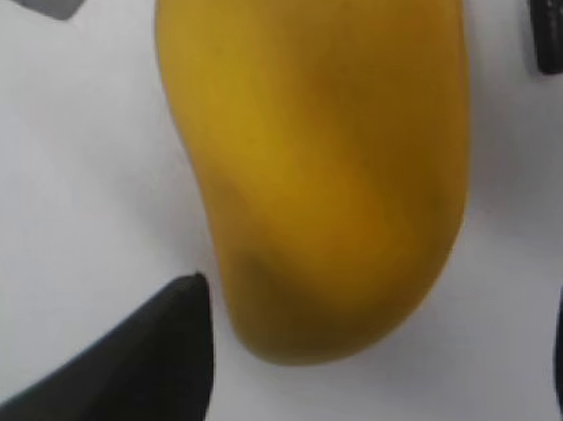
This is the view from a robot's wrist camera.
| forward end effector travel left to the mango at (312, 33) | 0.016 m. |
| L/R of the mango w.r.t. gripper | Left. |
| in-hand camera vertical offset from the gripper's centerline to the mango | 0.049 m up. |
